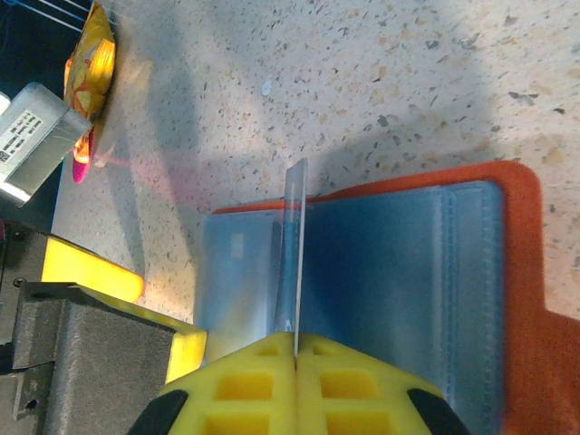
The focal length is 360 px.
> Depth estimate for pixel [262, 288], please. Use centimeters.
14 cm
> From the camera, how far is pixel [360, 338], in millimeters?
104 mm
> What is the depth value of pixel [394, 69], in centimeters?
12 cm
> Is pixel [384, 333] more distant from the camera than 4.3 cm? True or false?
True
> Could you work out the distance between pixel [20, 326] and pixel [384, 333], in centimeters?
10 cm
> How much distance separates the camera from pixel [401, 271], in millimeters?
95 mm
